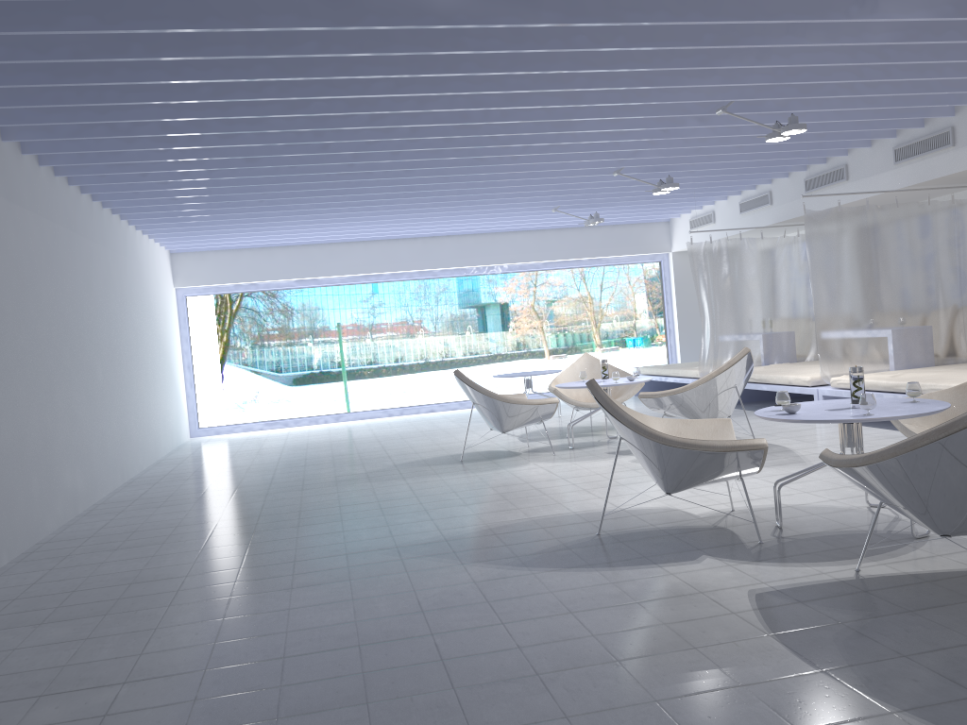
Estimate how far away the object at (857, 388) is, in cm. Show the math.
Opposite edges: (856, 365), (858, 404)
Actual size ≈ 17.8 cm
Size in pixels = √((858 - 856)² + (404 - 365)²) = 39 px
Focal length ≈ 840 px
Depth = focal length × actual size / size in pixels = 840 × 17.8 / 39 = 383.4 cm
